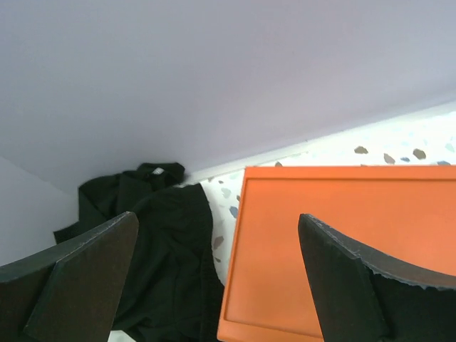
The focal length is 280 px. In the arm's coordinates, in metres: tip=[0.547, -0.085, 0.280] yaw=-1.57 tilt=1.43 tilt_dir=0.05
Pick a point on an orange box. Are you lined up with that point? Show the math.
Orange box: at (385, 206)
Spot straight below the gripper: (263, 270)
Error right in the picture ≈ 0.109 m
Error up in the picture ≈ 0.043 m
Picture right, in the arm's axes = (cos(yaw), sin(yaw)) = (cos(-1.57), sin(-1.57)) = (0.001, -1.000)
Picture up, in the arm's axes = (-sin(yaw), cos(yaw)) = (1.000, 0.001)
Move = error right × picture right + error up × picture up = 0.109 × (0.001, -1.000) + 0.043 × (1.000, 0.001) = (0.043, -0.109) m
Goal = tip + move = (0.547, -0.085) + (0.043, -0.109) = (0.590, -0.194) m
Length of the move = √(0.043² + (-0.109)²) = 0.117 m
Lined up (within 0.02 m)? 0.117 ≥ 0.02, so no
